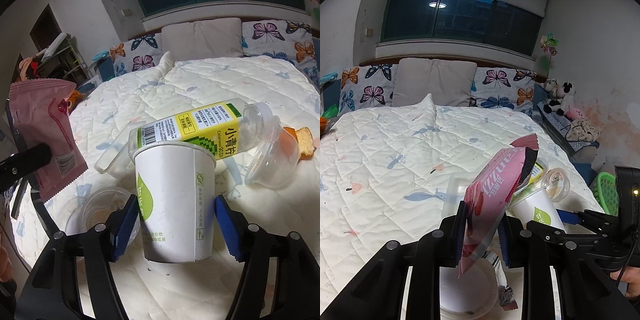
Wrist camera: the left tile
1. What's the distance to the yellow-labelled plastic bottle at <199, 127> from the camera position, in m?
0.136 m
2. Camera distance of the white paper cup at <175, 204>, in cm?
9.3 cm
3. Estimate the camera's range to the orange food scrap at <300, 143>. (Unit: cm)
13.3 cm
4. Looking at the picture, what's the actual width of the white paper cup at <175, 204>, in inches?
2.2 in
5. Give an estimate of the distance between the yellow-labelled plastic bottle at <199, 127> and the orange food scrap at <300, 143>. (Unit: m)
0.125 m
